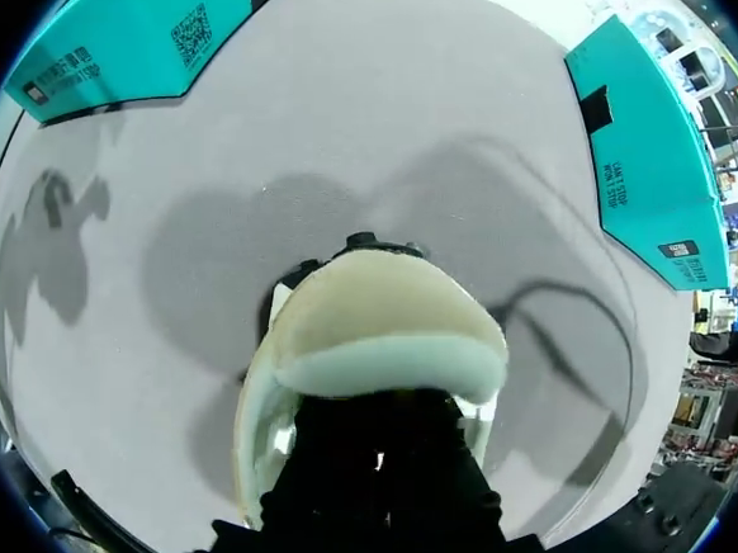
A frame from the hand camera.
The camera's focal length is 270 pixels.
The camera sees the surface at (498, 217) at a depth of 7 inches.
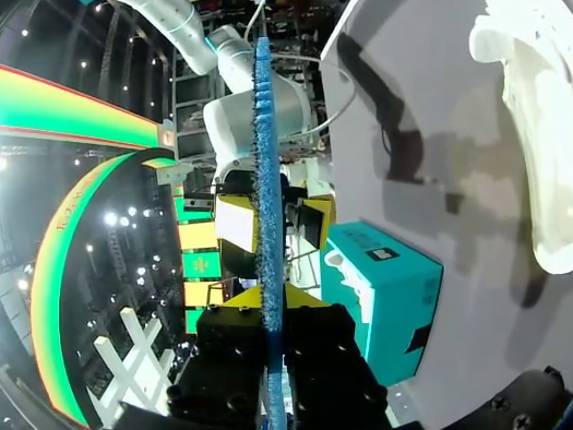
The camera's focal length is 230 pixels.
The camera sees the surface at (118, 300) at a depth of 159 inches.
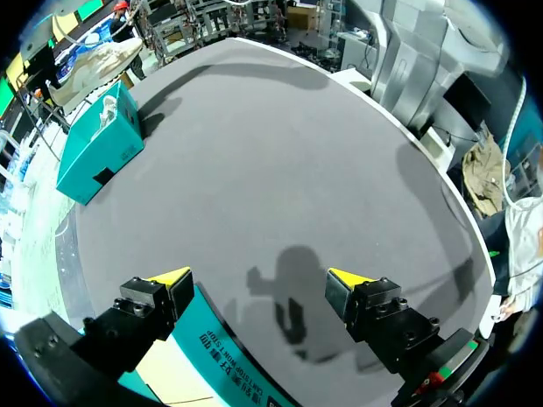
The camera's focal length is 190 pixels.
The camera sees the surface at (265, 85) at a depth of 19 inches.
